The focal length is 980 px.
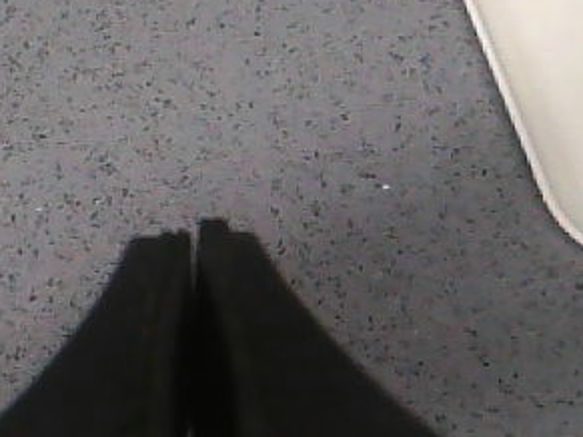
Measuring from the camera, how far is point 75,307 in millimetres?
385

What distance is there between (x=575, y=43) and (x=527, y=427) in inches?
5.51

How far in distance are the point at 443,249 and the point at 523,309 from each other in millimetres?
33

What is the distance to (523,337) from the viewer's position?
1.182 feet

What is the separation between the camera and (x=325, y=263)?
0.376 m

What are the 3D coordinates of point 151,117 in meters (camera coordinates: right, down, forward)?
(-0.057, -0.041, 0.399)

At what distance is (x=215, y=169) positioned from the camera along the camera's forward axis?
0.390m

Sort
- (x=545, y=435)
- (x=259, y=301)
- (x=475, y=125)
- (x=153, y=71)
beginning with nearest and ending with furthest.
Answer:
(x=259, y=301)
(x=545, y=435)
(x=475, y=125)
(x=153, y=71)

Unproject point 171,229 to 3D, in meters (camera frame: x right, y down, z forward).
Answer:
(-0.047, 0.005, 0.388)

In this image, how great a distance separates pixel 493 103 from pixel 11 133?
0.197 m

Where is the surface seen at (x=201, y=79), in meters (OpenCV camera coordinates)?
(-0.037, -0.057, 0.400)

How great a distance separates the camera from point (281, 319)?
0.099 metres

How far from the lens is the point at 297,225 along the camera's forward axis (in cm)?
38.1

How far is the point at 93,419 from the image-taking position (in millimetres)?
79

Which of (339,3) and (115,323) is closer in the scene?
(115,323)

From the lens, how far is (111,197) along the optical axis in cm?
39.4

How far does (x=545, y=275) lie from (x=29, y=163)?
20.5cm

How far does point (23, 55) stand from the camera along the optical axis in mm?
415

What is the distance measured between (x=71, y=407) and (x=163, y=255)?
37 millimetres

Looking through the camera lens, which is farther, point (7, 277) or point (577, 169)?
point (7, 277)

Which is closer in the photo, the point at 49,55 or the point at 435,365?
the point at 435,365

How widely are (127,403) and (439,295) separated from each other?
293 mm

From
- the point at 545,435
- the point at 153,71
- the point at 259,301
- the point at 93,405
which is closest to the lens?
the point at 93,405
